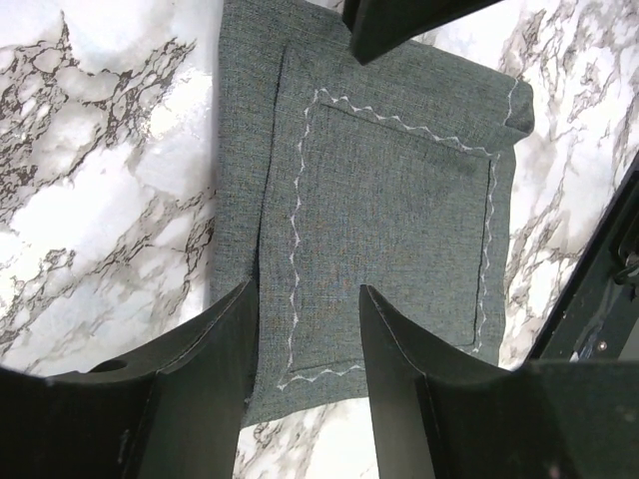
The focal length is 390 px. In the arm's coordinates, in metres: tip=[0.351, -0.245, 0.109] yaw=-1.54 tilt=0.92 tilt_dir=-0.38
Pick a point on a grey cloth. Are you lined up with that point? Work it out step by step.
Grey cloth: at (366, 174)
Going straight down, the gripper lands at: (245, 271)
Offset right in the image ≈ 0.089 m
Offset up in the image ≈ 0.059 m
Image right, in the arm's axes = (cos(yaw), sin(yaw)) = (cos(-1.54), sin(-1.54)) = (0.031, -1.000)
Image up, in the arm's axes = (-sin(yaw), cos(yaw)) = (1.000, 0.031)
Move = offset right · image right + offset up · image up = 0.089 · (0.031, -1.000) + 0.059 · (1.000, 0.031) = (0.062, -0.087) m
New position = tip + move = (0.351, -0.245) + (0.062, -0.087) = (0.413, -0.332) m
Distance to move = √(0.062² + (-0.087)²) = 0.107 m
Lined up (within 0.02 m)? 0.107 ≥ 0.02, so no
